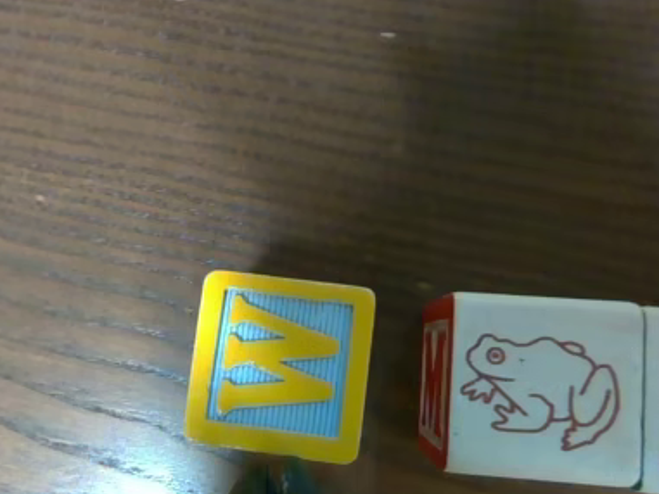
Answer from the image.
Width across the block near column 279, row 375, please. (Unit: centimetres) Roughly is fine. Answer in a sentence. A grasp on the block near column 279, row 375 requires a jaw opening of about 3 centimetres.
